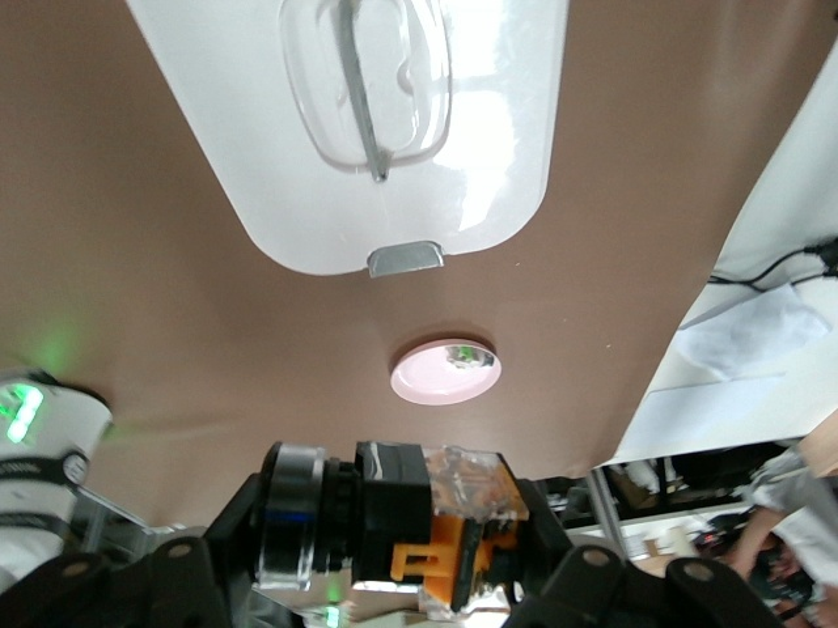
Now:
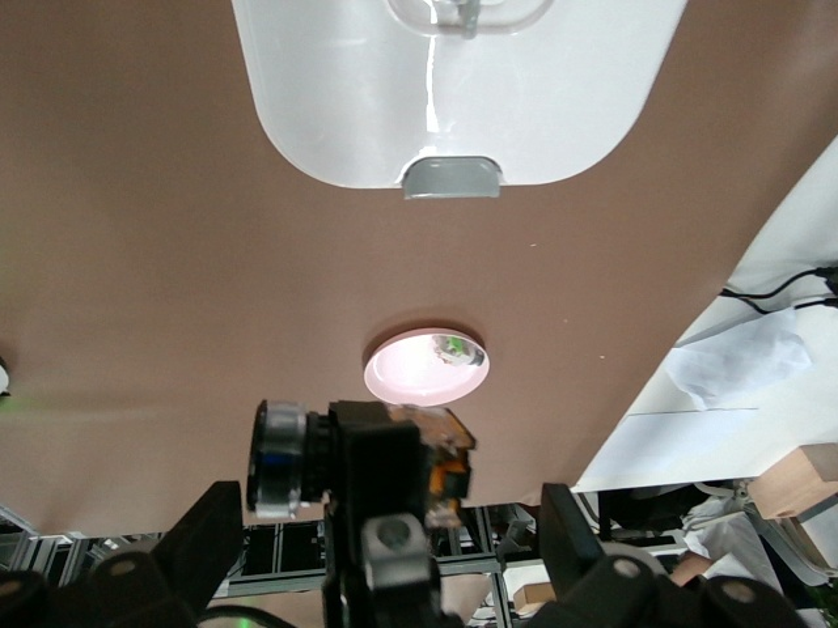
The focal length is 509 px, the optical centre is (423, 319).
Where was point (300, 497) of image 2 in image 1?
moved
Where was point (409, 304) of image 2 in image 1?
[418, 323]
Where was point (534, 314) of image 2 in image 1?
[534, 318]
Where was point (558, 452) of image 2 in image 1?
[589, 429]
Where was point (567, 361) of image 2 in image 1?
[576, 353]
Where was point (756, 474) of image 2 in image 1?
[804, 433]
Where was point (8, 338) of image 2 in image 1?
[106, 383]
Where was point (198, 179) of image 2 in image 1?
[227, 254]
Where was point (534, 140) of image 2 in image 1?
[462, 224]
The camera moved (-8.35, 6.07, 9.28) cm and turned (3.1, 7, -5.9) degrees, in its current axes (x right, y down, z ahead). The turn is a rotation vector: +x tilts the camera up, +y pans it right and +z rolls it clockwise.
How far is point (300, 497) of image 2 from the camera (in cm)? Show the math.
Same point in image 1: it moved, so can't triangulate
Estimated depth ≈ 19.5 cm
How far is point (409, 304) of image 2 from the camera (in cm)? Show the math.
Same point in image 1: (418, 323)
Lens distortion: small
With the camera's turn undone = (418, 323) rotated by (-3.1, -7, 5.9) degrees = (354, 347)
Disparity in x = 354 - 409 = -55 px
Pixels from centre = 354 - 423 = -69 px
Depth = (focal length · move right - pixels from centre · move ahead) / disparity = (509 · (-8.35) - (-69) · 9.28) / (-55) = (-4250.15 - (-640.32)) / (-55) = -3609.83 / (-55) = 65.6 cm
